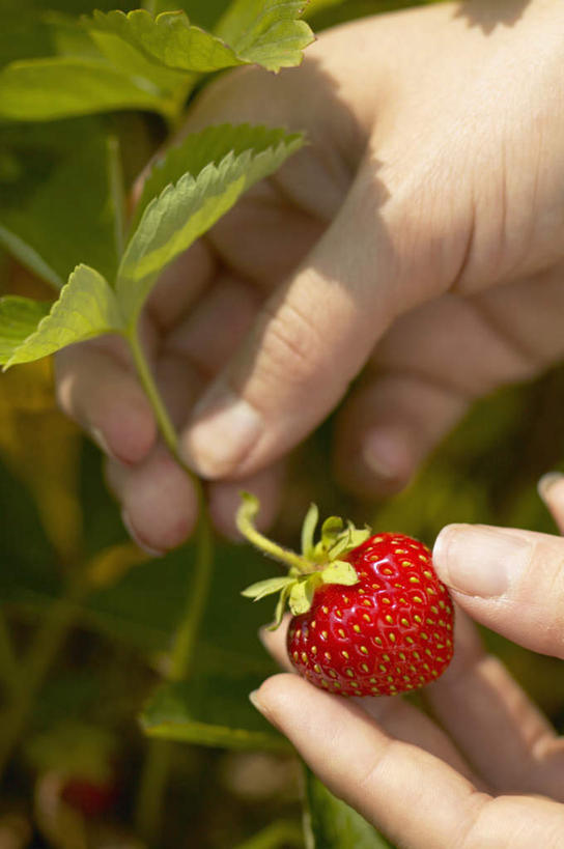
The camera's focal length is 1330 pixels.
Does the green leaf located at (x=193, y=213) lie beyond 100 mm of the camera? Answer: Yes.
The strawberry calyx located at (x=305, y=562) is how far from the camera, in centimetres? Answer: 24.8
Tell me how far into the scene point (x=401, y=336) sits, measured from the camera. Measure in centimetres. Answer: 34.9
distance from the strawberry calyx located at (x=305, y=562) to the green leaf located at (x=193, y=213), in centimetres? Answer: 6.8
